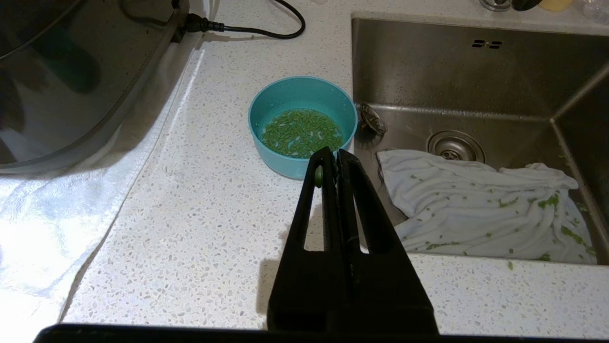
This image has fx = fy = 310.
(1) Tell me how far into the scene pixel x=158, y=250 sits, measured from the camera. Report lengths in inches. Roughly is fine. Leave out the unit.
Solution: 11
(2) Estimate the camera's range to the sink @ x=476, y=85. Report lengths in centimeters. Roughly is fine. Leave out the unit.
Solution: 58
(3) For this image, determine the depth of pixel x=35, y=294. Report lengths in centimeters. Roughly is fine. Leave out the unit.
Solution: 25
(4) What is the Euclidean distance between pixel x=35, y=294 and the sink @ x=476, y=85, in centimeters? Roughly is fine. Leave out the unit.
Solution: 69
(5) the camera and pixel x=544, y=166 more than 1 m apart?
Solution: No
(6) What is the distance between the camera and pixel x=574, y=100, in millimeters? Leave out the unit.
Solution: 591
